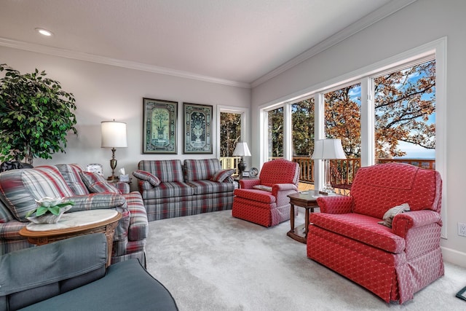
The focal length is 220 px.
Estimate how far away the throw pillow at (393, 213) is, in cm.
176.0
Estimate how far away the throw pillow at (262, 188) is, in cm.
350.6
